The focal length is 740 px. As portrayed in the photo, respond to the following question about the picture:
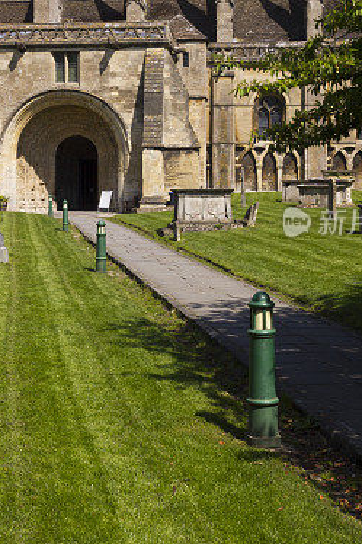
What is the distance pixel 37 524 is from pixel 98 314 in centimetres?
610

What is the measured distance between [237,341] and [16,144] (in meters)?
23.0

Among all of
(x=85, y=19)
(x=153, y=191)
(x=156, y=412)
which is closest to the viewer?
(x=156, y=412)

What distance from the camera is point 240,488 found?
5136 mm

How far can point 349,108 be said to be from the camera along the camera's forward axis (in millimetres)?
6317

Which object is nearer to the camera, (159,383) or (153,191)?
(159,383)

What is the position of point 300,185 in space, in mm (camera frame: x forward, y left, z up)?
(25827, -4119, 3030)

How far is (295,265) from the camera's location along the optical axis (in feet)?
49.1

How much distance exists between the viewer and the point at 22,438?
5.92 meters

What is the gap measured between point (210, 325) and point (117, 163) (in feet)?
71.0

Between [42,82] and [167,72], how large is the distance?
5042mm

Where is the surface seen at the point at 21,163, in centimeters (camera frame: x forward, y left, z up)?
(3031, 673, 455)

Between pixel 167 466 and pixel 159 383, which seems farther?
pixel 159 383

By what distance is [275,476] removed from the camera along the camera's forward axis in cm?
534

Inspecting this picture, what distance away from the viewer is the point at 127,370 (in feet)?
25.8

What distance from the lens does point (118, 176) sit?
30095 mm

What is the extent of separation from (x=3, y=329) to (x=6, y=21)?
97.3 ft

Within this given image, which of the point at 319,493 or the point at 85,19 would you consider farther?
the point at 85,19

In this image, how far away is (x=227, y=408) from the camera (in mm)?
6858

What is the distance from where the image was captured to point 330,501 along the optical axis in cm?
507

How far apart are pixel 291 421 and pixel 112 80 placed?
2433 centimetres

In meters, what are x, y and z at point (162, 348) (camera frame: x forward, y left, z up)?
(8.87, 0.23, -0.90)

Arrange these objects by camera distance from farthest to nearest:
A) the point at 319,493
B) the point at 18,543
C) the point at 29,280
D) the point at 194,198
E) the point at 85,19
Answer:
the point at 85,19 → the point at 194,198 → the point at 29,280 → the point at 319,493 → the point at 18,543
